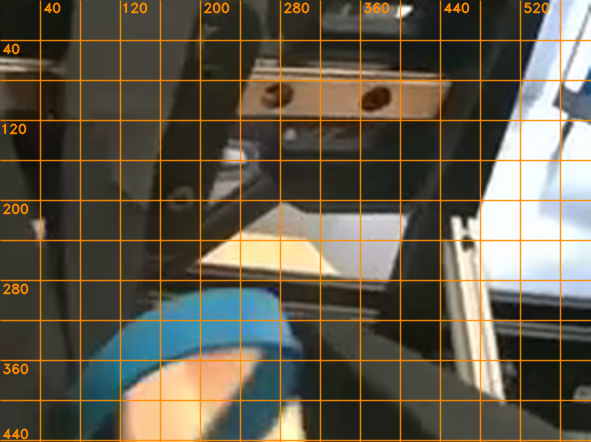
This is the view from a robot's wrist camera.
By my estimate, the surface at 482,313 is 0.69m from the camera.
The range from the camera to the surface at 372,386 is 0.09m.
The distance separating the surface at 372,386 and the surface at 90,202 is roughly 0.05m.
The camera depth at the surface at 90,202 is 0.13m.
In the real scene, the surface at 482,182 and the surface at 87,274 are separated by 0.60m, point to point.
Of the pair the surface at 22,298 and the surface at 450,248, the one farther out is the surface at 450,248.
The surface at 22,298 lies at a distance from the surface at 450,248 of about 0.61m.
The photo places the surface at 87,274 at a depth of 0.12m.
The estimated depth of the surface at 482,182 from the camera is 0.70m.
